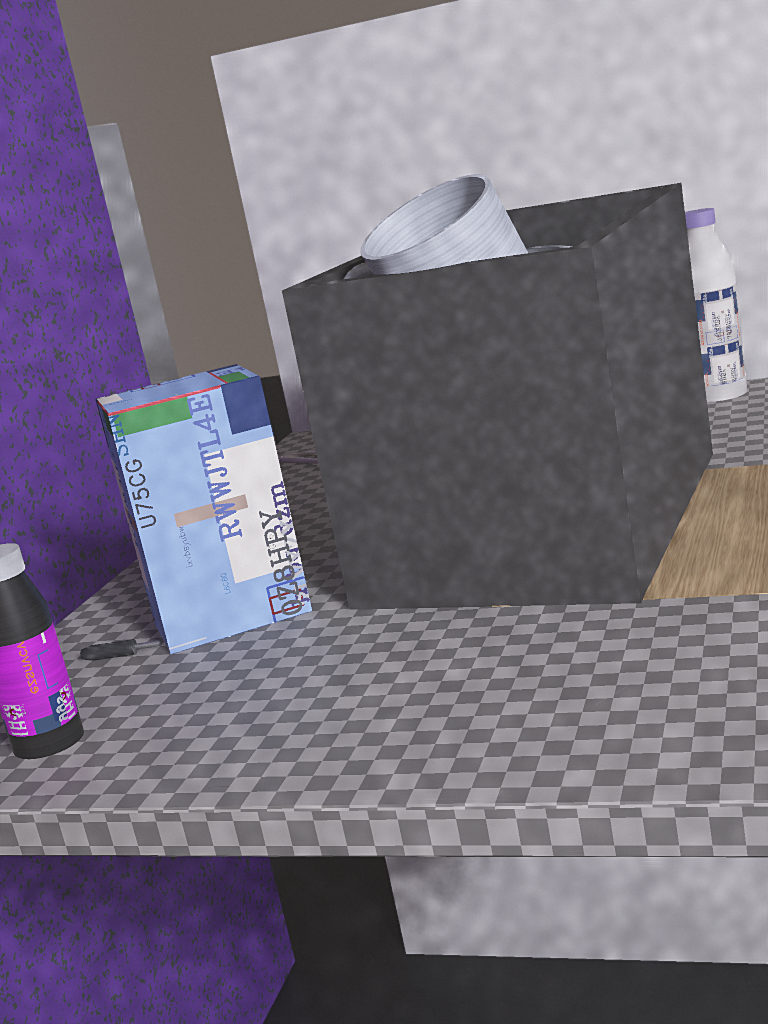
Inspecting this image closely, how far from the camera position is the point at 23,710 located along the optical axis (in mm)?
724

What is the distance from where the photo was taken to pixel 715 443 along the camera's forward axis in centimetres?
106.6

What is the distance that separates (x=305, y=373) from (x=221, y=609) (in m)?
0.170

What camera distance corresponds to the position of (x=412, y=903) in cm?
161.9

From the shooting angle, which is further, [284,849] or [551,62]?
[551,62]

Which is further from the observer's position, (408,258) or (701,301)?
(701,301)

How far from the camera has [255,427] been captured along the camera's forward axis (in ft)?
2.724

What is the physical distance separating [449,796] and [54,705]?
25.4 centimetres

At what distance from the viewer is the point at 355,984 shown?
63.41 inches

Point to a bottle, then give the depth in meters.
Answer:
(716,308), 1.166 meters

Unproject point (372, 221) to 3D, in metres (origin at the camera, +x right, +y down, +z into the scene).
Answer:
(-0.012, -0.305, 1.331)

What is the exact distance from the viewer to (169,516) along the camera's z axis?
2.706ft

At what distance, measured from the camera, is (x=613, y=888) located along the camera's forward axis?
1.528 m

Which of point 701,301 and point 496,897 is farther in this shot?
point 496,897

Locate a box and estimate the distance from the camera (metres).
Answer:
(205, 505), 0.831 metres

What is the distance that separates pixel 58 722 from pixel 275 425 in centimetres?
410.2

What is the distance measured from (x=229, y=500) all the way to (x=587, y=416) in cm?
24.3

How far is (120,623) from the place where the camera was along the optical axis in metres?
0.924

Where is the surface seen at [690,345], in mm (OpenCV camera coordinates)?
(236, -128, 973)
